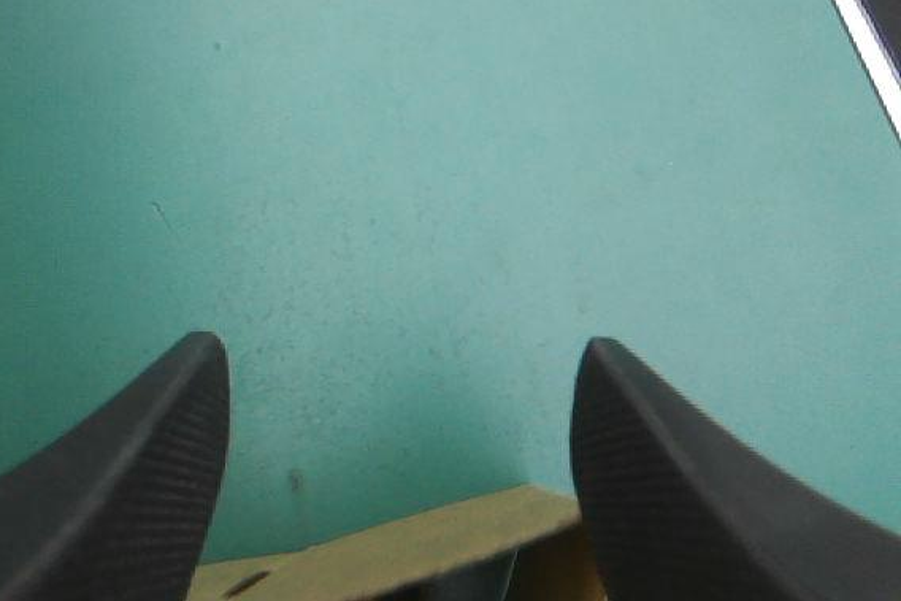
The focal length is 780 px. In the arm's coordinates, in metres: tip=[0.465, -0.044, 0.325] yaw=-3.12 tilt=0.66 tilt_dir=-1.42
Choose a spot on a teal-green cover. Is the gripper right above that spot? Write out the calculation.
Teal-green cover: pixel (410, 118)
Spot straight below the gripper: (439, 411)
Offset right in the image ≈ -0.015 m
Offset up in the image ≈ 0.141 m
Image right, in the arm's axes = (cos(yaw), sin(yaw)) = (cos(-3.12), sin(-3.12)) = (-1.000, -0.022)
Image up, in the arm's axes = (-sin(yaw), cos(yaw)) = (0.022, -1.000)
Move = offset right × image right + offset up × image up = -0.015 × (-1.000, -0.022) + 0.141 × (0.022, -1.000) = (0.018, -0.141) m
Target = tip + move = (0.465, -0.044) + (0.018, -0.141) = (0.483, -0.185) m
Distance to move = √(0.018² + (-0.141)²) = 0.142 m
Lined up (within 0.02 m)? 0.142 ≥ 0.02, so no
